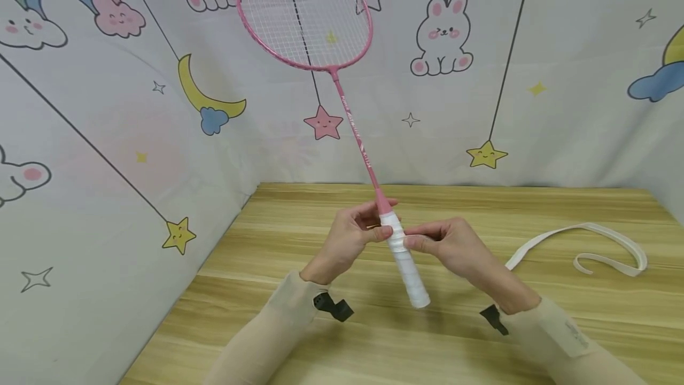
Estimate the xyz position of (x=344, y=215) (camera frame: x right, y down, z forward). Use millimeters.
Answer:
(-3, 38, 391)

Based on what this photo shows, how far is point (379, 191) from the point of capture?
38.9 cm

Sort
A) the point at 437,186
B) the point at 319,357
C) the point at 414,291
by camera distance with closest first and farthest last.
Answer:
the point at 414,291 → the point at 319,357 → the point at 437,186

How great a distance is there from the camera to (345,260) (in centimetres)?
36.9

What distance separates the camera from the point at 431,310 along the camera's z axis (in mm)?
465

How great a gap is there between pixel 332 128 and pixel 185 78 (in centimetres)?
35.0

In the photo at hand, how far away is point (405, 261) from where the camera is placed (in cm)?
38.1

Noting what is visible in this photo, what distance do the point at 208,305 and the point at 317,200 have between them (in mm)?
378

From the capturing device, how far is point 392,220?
389 millimetres

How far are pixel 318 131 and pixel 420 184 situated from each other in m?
0.33

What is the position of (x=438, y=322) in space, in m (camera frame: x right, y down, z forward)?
(0.159, 0.249, 0.450)

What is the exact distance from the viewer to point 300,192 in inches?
30.97

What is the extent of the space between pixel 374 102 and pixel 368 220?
316 millimetres

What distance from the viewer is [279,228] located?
675 millimetres

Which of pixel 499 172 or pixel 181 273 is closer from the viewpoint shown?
pixel 181 273

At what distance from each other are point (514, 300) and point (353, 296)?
280mm

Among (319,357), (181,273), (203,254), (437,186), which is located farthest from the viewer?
(437,186)

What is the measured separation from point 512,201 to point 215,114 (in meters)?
0.77

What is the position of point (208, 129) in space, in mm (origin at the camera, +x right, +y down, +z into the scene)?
(-333, -167, 631)

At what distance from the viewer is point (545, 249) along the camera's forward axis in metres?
0.51

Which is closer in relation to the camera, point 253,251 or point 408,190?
point 253,251

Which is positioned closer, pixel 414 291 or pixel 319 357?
pixel 414 291

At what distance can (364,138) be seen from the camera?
0.65 m
